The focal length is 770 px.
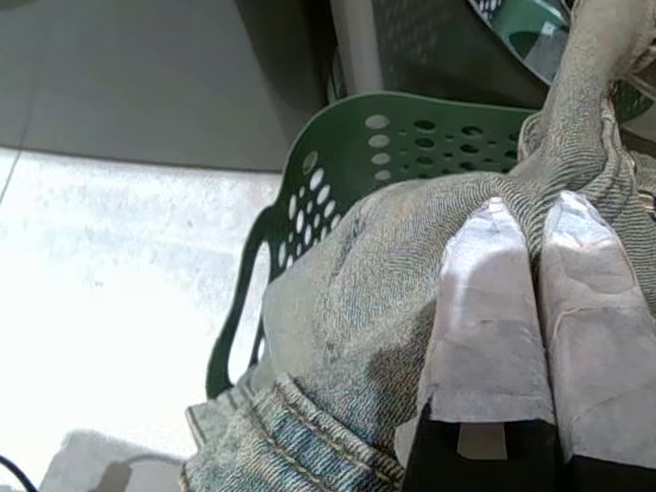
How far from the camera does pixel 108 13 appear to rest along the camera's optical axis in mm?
681

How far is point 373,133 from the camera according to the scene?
2.207ft

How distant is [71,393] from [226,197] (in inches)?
10.80

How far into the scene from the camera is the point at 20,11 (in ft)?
2.28

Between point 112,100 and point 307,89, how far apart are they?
199 mm

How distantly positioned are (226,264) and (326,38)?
31.6 cm

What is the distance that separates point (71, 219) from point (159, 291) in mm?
142

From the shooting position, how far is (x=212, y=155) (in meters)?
0.91

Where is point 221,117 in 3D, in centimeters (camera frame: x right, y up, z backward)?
(-10.5, 13.3, -82.8)

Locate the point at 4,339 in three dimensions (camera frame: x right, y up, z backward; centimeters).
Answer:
(-35.2, -10.3, -93.3)

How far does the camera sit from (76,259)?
95.4 cm

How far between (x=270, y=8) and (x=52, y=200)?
0.45 m

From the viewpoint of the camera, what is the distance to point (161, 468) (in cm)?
86.1

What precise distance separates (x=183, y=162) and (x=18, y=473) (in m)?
0.37

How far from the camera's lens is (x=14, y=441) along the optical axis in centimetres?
89.3

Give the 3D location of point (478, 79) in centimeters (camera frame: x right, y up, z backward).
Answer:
(11.7, 13.0, -58.9)

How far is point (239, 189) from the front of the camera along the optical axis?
957 millimetres

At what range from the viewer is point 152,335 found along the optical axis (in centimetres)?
91.2
